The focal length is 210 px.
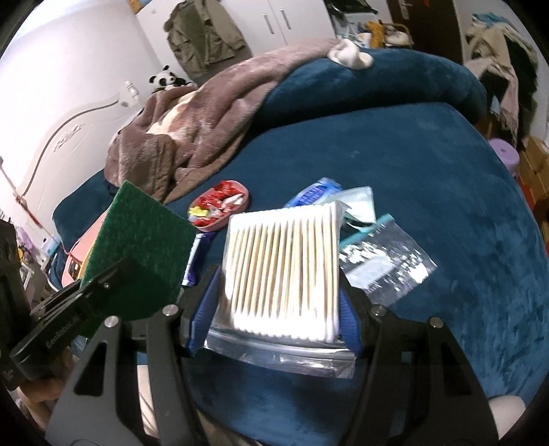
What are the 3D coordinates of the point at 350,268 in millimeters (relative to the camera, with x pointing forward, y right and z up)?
(270, 109, -69)

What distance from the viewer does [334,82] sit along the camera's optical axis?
1.773 feet

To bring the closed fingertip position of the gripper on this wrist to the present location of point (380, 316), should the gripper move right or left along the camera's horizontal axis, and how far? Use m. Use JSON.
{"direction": "right", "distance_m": 0.041}

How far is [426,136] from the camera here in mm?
390

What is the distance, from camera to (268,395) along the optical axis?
19.4cm

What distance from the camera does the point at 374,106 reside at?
554 mm

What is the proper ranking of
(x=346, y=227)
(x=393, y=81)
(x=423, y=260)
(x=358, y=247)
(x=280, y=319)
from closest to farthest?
1. (x=280, y=319)
2. (x=423, y=260)
3. (x=358, y=247)
4. (x=346, y=227)
5. (x=393, y=81)

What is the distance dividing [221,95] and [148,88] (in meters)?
1.426

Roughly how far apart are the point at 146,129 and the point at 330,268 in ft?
4.099

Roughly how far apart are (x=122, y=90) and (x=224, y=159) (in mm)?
1451

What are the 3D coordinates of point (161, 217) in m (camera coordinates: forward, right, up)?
(0.189, -0.109, 0.001)

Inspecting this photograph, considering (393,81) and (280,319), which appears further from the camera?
(393,81)

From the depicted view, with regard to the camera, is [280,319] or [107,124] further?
[107,124]

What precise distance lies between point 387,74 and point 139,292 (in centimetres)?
77.2

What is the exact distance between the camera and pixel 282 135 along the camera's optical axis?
63.0 centimetres

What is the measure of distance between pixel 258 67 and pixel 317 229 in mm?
723

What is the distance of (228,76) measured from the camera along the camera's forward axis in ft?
1.972

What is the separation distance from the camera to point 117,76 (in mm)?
1068

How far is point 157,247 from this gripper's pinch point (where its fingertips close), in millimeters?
124

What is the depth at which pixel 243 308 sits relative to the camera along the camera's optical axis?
10.2 centimetres

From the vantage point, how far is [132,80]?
1.211 meters

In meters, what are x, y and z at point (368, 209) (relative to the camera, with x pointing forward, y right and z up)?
(0.308, 0.154, 0.013)

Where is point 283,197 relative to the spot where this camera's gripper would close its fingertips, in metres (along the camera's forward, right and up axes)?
(0.296, 0.024, 0.078)

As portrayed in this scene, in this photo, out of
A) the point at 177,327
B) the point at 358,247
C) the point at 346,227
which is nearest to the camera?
the point at 177,327

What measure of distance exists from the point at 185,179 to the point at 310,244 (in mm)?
597

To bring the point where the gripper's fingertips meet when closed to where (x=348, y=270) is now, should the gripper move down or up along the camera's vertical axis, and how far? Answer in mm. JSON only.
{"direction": "down", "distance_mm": 35}

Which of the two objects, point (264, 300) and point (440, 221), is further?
point (440, 221)
